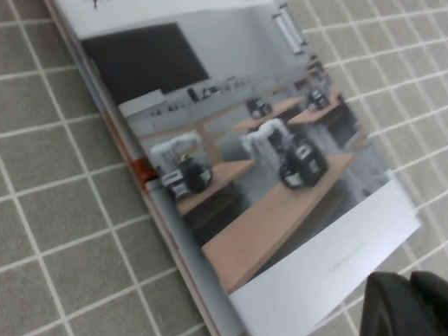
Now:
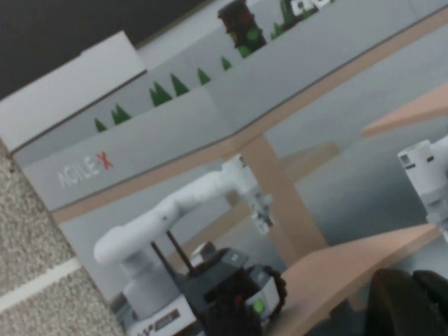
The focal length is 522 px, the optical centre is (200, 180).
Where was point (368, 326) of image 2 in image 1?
on the gripper
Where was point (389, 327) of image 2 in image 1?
on the gripper
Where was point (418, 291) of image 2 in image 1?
on the gripper
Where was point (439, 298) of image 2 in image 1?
on the gripper
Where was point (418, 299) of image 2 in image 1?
on the gripper
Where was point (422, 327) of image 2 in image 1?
on the gripper
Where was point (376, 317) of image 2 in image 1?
on the gripper
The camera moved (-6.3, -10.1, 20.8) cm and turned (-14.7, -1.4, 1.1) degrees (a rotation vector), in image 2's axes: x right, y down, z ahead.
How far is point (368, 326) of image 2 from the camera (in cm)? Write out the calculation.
Match in image 1: it moves with the camera, so can't triangulate
Depth by eye ≈ 11.4 cm
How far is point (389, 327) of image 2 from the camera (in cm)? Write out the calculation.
Match in image 1: it moves with the camera, so can't triangulate
Depth by eye ≈ 9.4 cm
